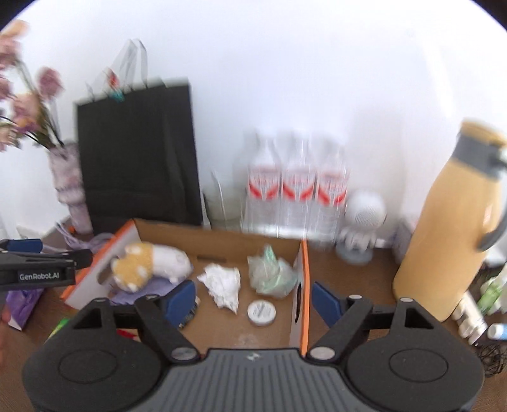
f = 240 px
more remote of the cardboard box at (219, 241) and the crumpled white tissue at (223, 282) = The cardboard box
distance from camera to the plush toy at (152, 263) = 358 millimetres
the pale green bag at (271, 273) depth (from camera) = 336 millimetres
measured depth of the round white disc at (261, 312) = 322 millimetres
